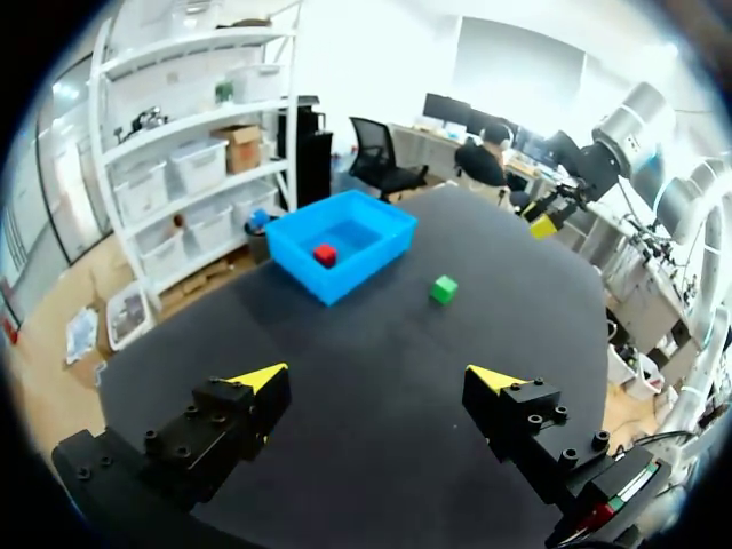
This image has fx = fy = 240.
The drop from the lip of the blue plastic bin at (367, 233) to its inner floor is 68 mm.
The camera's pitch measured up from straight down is 48°.
